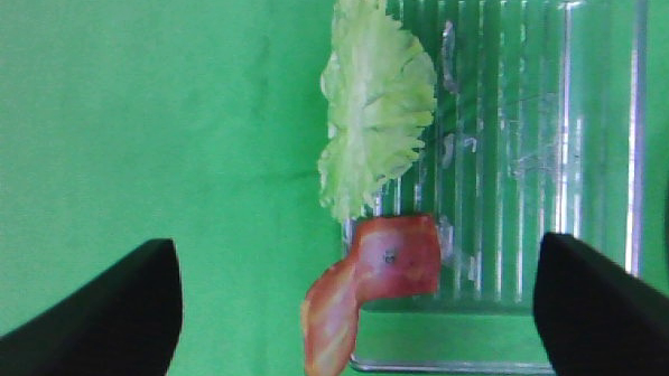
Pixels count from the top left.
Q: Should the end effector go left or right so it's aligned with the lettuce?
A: Right.
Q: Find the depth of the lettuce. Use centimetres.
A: 27.0 cm.
